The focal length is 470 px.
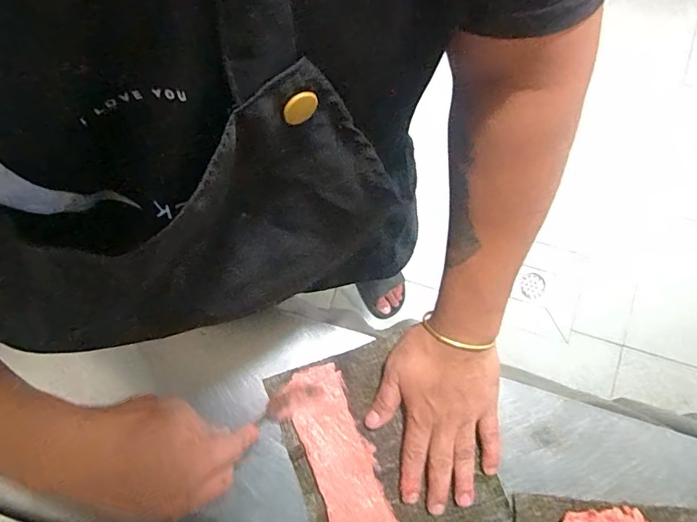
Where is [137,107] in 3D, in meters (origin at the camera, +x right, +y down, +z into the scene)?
(-0.081, -0.059, 0.179)

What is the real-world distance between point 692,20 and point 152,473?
1.808 m

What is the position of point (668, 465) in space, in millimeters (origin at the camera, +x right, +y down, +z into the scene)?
(311, 200, 456)

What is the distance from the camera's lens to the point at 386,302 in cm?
125.0

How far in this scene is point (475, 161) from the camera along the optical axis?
1.076 ft

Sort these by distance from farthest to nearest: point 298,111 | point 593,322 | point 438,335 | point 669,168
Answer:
point 669,168 → point 593,322 → point 438,335 → point 298,111

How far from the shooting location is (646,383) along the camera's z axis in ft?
3.999

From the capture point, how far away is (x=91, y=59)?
157 mm

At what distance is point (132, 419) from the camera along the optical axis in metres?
0.337

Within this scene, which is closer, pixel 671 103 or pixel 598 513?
pixel 598 513

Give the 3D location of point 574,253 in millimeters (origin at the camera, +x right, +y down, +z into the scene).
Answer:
(642, -20, 1342)

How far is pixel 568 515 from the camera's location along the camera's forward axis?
1.453 ft

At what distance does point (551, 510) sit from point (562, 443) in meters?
0.063

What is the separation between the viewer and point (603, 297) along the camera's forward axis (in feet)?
4.275

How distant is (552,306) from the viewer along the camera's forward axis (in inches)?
51.31

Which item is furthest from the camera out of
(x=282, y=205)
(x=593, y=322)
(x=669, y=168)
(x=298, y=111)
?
(x=669, y=168)

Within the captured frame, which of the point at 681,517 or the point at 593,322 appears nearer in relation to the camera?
the point at 681,517

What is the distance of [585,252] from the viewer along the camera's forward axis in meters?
1.346

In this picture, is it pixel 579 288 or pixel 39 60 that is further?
pixel 579 288

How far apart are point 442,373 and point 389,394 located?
0.184 ft

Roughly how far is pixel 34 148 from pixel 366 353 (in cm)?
35.0

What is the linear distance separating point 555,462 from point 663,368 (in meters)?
1.005

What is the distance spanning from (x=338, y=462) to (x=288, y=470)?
0.052m
